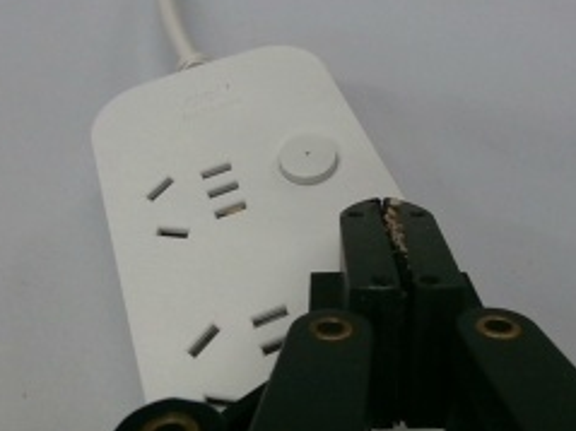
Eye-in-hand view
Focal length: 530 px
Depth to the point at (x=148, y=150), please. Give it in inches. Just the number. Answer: 5.5
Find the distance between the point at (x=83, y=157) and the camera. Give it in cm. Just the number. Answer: 18.6
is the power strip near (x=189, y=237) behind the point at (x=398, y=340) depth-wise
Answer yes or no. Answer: Yes
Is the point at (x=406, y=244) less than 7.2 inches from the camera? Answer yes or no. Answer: Yes
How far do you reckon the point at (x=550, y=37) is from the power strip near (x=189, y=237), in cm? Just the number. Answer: 16.2
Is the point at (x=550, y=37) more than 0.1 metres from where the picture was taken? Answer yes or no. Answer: Yes
